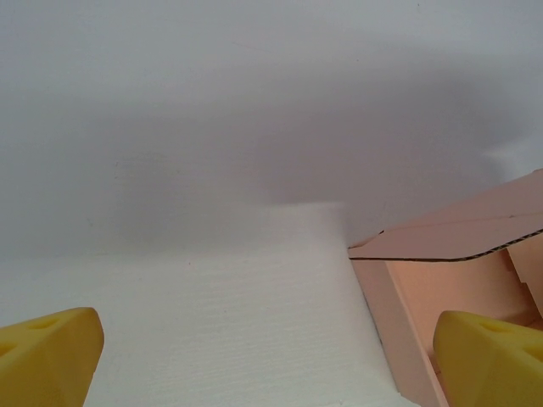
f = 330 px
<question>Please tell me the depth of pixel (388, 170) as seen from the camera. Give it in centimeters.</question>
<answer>25.2</answer>
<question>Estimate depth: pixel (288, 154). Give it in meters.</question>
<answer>0.231</answer>
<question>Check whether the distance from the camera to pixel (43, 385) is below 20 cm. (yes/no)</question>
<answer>yes</answer>
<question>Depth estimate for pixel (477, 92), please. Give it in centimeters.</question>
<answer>29.8</answer>
